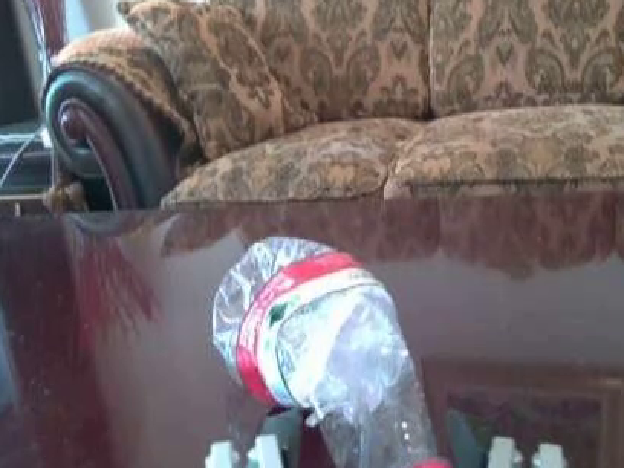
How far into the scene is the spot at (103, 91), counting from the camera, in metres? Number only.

1.191

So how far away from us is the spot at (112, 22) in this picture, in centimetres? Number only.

216.4

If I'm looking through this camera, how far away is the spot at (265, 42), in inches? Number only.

62.4

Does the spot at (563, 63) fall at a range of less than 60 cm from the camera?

No.

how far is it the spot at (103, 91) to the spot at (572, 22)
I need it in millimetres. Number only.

1171

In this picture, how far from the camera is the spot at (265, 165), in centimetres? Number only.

108.5

